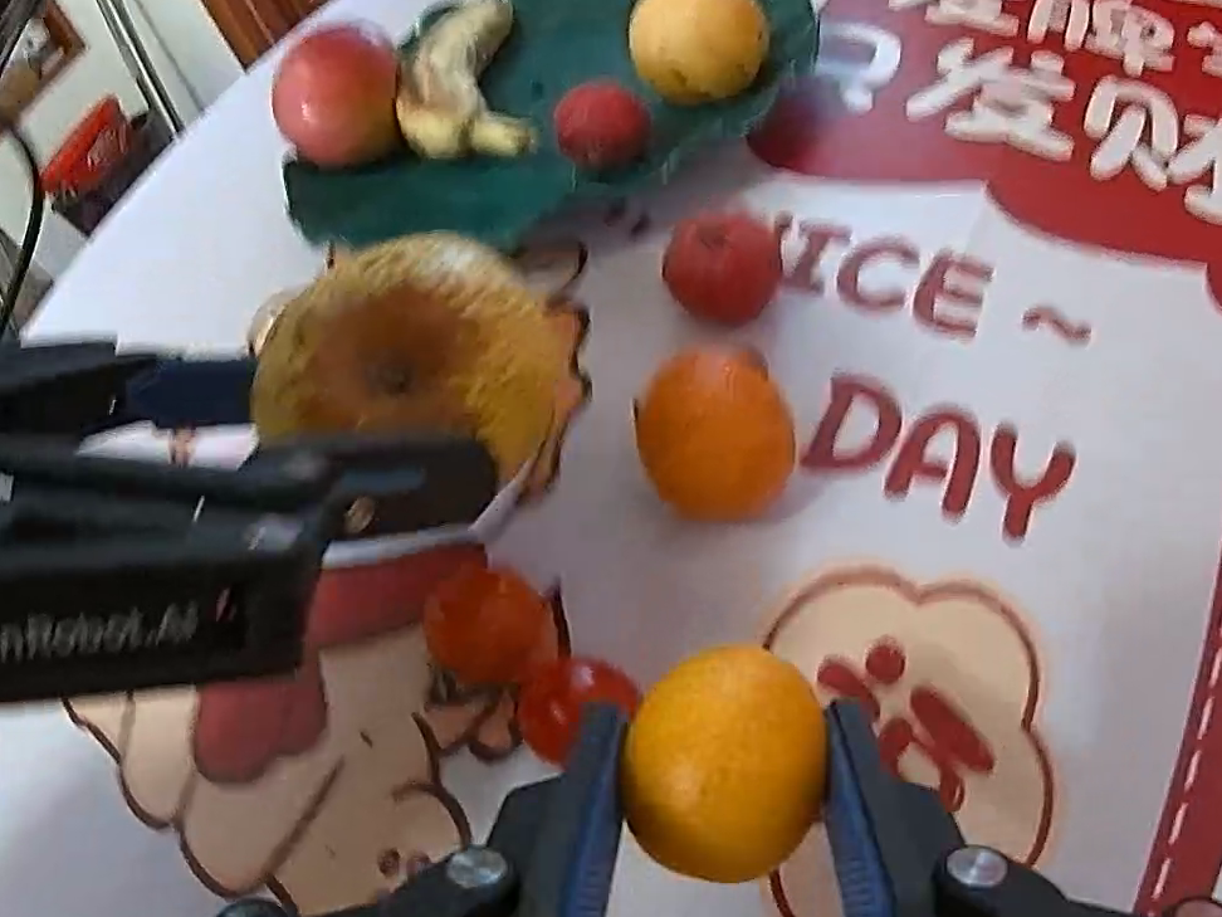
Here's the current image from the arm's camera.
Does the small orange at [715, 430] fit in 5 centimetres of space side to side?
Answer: Yes
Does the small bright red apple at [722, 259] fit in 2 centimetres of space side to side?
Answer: No
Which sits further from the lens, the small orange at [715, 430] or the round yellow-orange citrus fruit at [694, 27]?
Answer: The round yellow-orange citrus fruit
